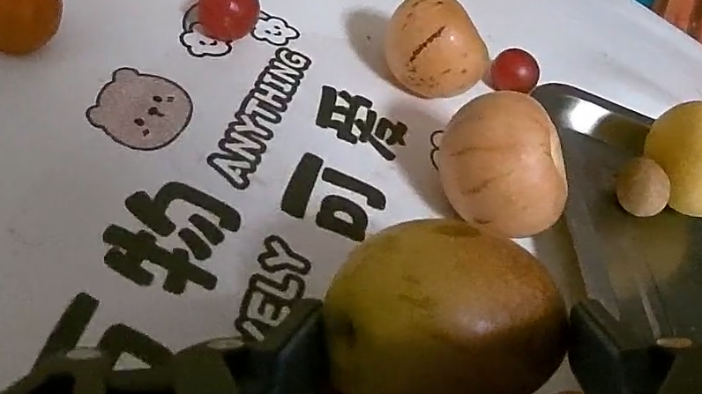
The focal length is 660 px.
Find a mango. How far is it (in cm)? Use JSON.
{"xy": [444, 322], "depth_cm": 13.5}
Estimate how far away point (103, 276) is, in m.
0.147
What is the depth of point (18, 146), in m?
0.158
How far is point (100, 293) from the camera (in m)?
0.143
